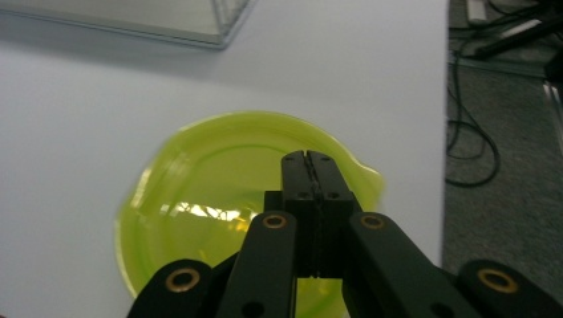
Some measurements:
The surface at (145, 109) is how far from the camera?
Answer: 236 millimeters.
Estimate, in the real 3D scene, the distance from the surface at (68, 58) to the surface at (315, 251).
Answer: Approximately 315 millimeters.
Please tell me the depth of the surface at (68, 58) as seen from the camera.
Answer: I'd say 275 millimeters.
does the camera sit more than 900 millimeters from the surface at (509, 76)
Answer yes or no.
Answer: yes
